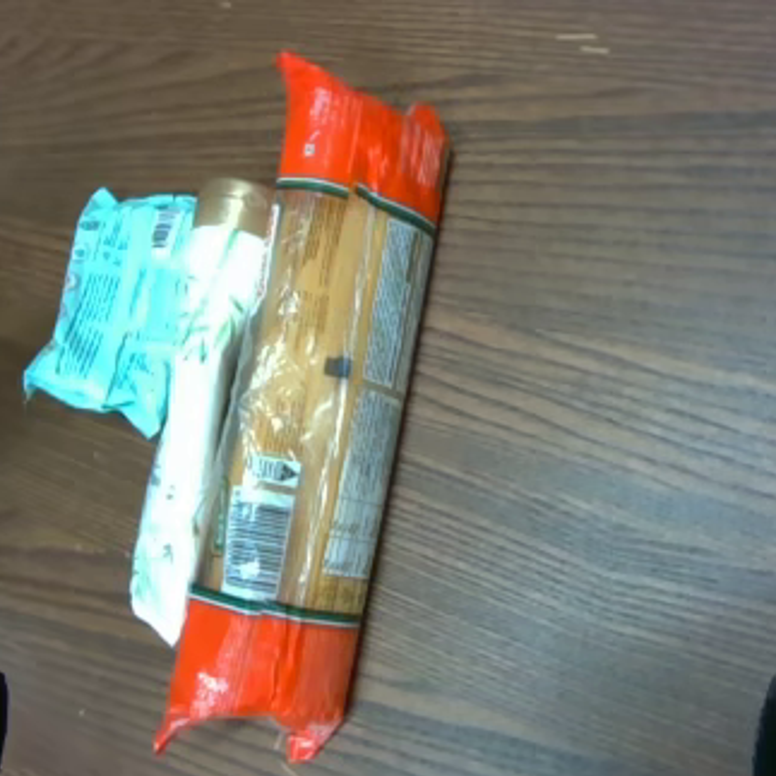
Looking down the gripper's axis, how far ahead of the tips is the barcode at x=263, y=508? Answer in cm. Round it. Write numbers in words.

twenty-one centimetres

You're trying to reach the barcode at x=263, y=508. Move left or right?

left

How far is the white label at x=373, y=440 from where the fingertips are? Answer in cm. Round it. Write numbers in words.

twenty-five centimetres

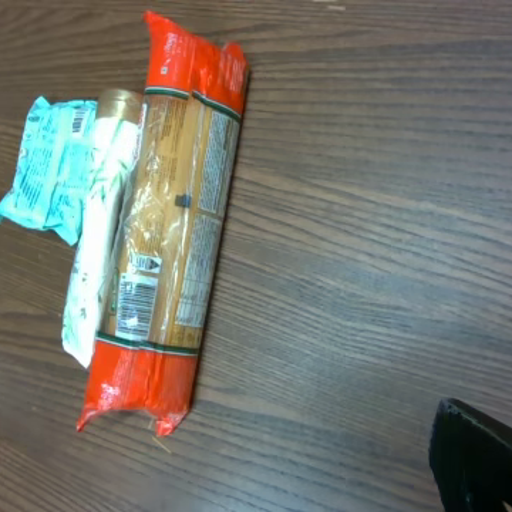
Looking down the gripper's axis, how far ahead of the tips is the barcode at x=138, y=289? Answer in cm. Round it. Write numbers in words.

twenty-one centimetres

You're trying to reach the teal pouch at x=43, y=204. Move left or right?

left

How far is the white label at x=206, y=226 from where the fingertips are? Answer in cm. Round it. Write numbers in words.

twenty-five centimetres

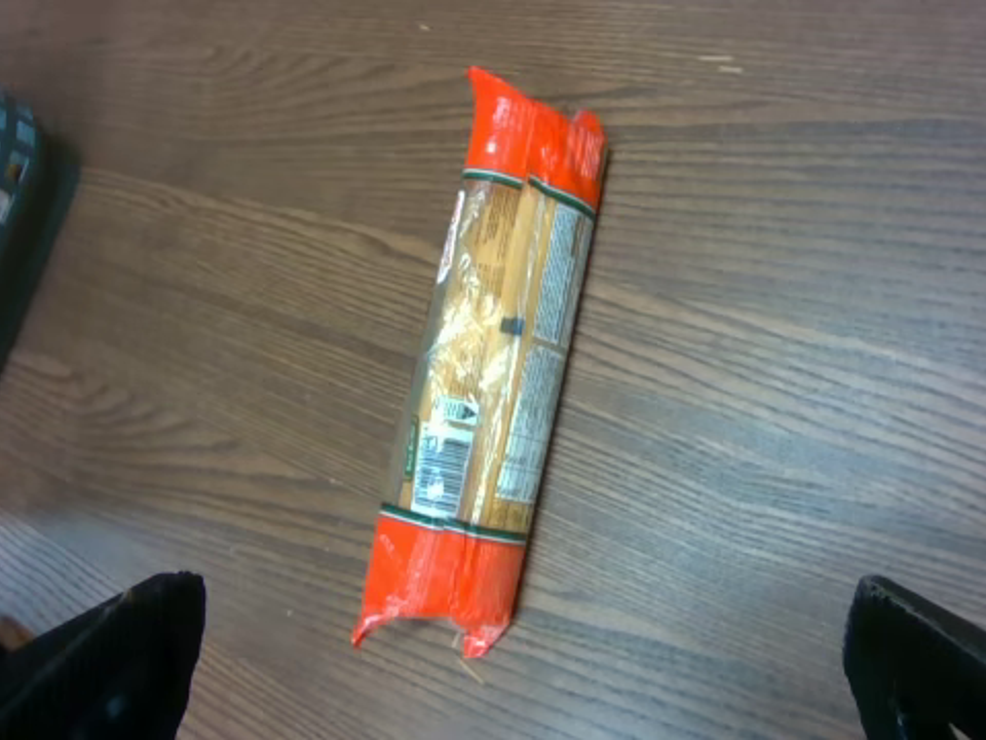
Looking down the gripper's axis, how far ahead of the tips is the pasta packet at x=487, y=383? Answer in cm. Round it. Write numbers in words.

twenty-three centimetres

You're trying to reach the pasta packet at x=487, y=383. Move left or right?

left

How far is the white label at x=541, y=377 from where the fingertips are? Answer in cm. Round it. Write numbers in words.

twenty-six centimetres

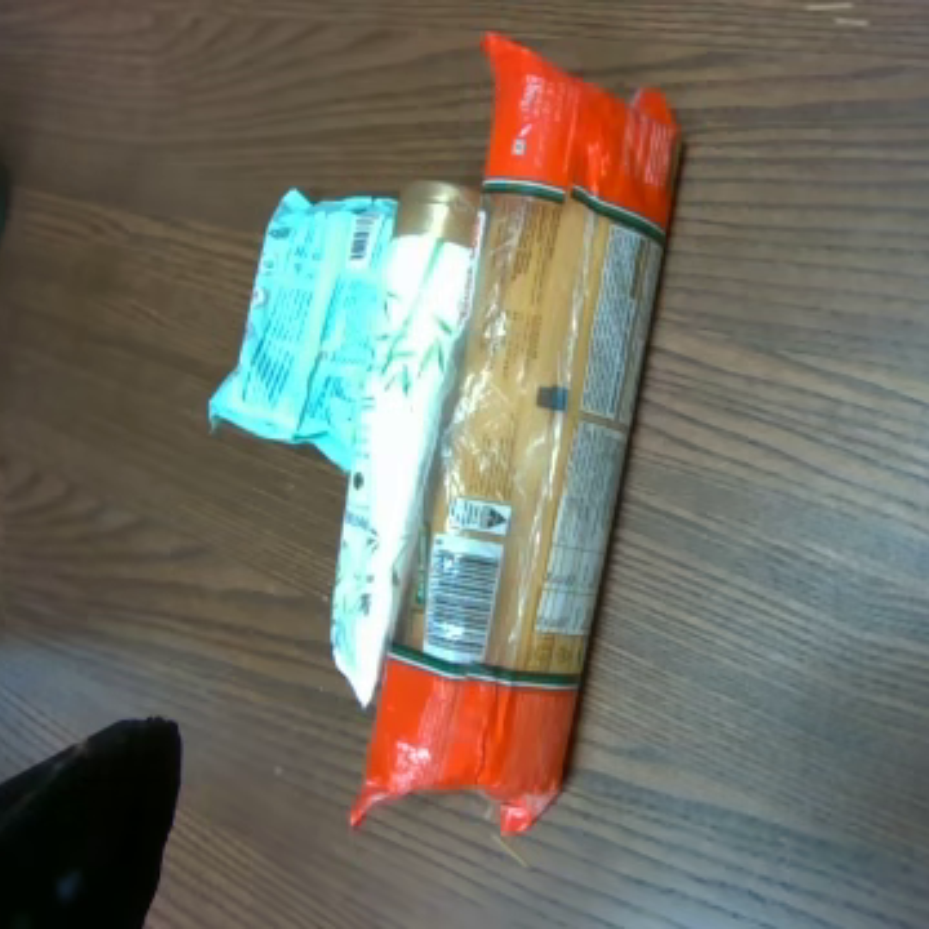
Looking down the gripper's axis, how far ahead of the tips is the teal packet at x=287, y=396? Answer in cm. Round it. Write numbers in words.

twenty-eight centimetres

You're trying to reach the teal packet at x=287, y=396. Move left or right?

left

